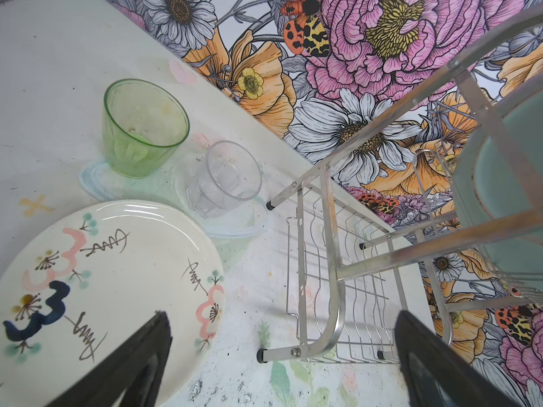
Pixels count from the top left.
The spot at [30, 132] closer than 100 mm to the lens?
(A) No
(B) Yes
(A)
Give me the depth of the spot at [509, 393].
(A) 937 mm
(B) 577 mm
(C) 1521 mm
(B)
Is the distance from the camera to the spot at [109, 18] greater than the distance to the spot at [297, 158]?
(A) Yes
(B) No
(B)
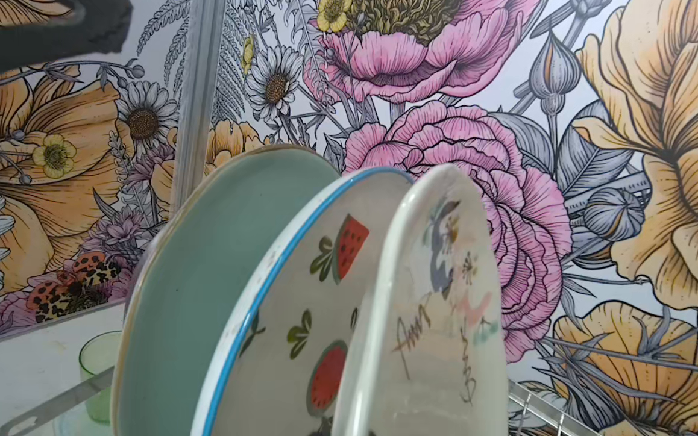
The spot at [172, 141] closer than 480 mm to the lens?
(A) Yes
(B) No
(B)
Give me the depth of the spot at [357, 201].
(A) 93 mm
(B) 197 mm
(B)
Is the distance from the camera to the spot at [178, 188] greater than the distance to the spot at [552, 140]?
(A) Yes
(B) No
(A)
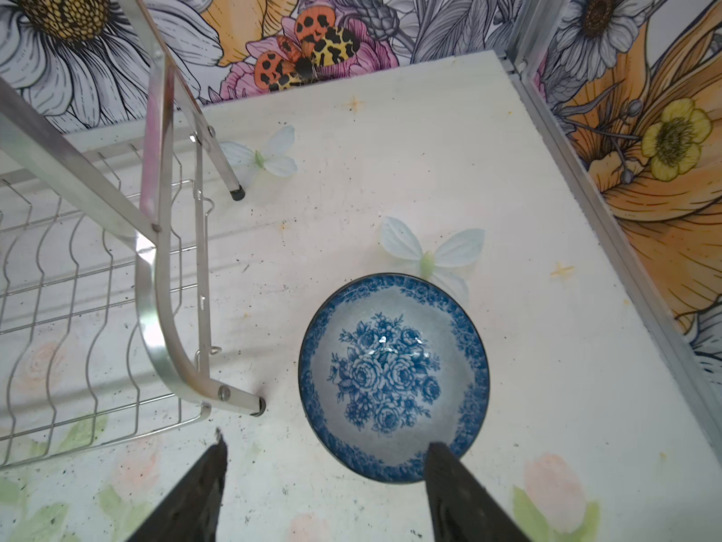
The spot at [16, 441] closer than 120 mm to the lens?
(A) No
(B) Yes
(A)
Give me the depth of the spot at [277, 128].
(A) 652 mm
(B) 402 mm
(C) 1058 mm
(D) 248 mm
(B)
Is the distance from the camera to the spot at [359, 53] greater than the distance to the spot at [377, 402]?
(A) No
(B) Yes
(B)
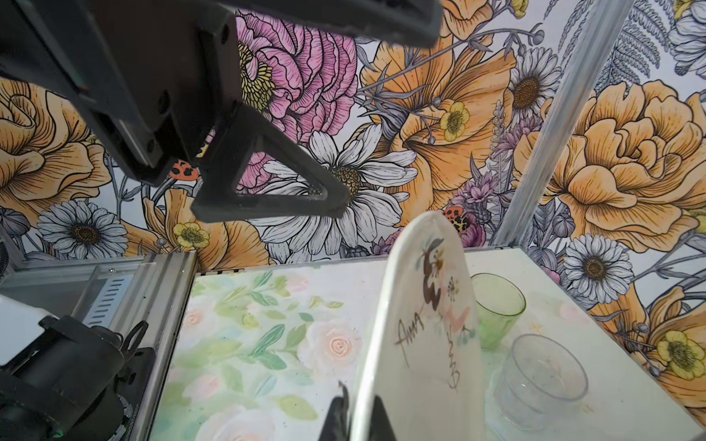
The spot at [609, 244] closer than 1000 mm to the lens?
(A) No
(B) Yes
(B)
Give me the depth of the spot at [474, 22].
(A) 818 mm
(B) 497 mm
(B)
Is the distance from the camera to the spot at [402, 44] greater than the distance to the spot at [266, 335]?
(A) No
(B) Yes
(A)
